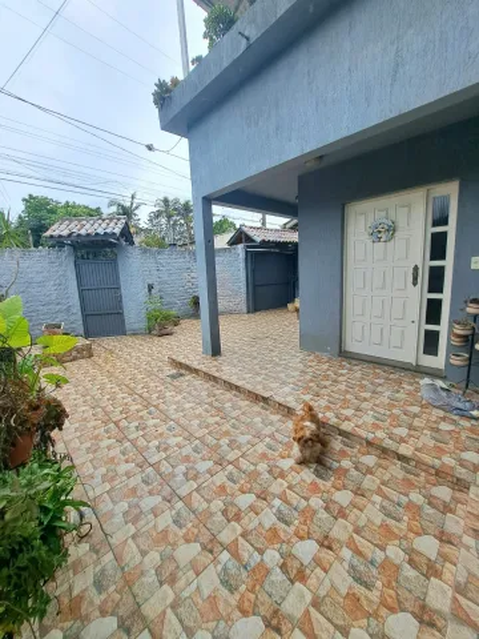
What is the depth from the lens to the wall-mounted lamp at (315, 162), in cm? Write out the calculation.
Edge pixels: (304, 163), (323, 156)
Real span parallel to the image plane ≈ 27.0 cm
Apparent span = sqrt((323 - 304)^2 + (163 - 156)^2) = 20 px
Focal length ≈ 260 px
Depth = focal length * real span / apparent span = 260 * 27.0 / 20 = 351.0 cm
